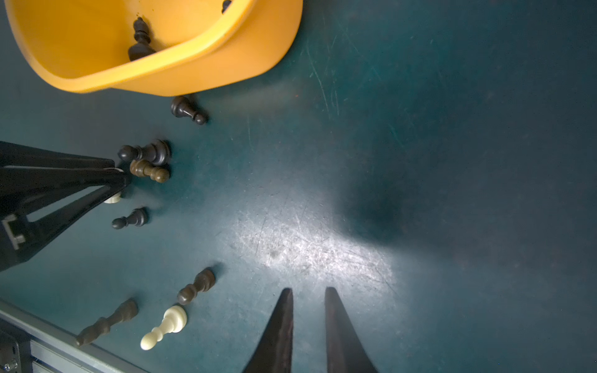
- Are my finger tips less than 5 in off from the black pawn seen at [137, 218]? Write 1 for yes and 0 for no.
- 0
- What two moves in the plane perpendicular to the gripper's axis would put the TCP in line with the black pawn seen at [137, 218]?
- 5.9 in to the left / 0.9 in down
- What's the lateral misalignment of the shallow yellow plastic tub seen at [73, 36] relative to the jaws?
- 5.8 in to the left
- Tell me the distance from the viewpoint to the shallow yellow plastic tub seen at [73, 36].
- 5.3 in
